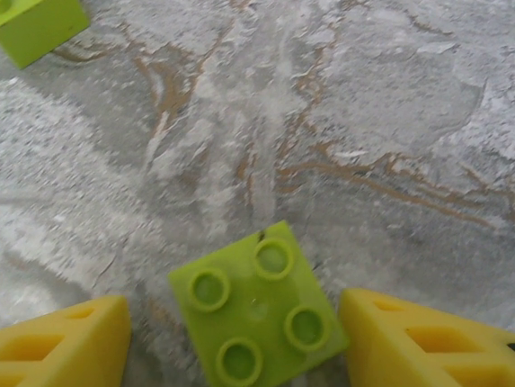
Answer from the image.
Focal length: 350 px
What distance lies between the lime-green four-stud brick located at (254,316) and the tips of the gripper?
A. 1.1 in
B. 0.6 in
B. 0.6 in

